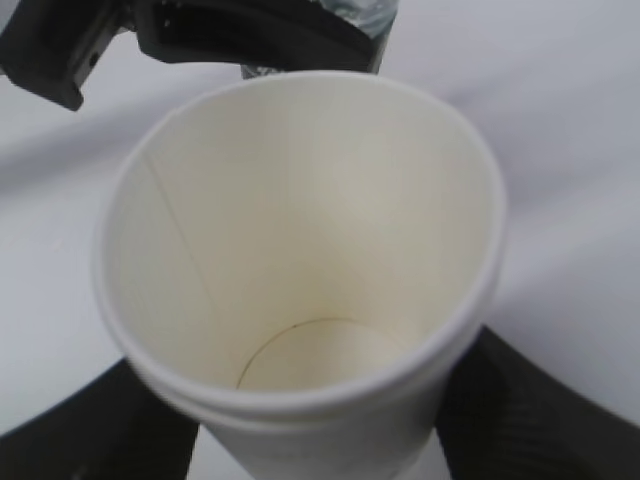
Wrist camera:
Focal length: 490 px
distance camera the point at <573, 21>
Use centimeters. Round it. 39
Range to the point at <504, 402>? Use centimeters. Round it. 8
what is distance between the point at <559, 126> and the point at <587, 165>
Use centimeters. Round it. 4
Is the point at <566, 149> further away from the camera than the point at <92, 170>? Yes or no? no
Could you estimate how far the point at <556, 389> is from the camera? Use centimeters. Round it. 8
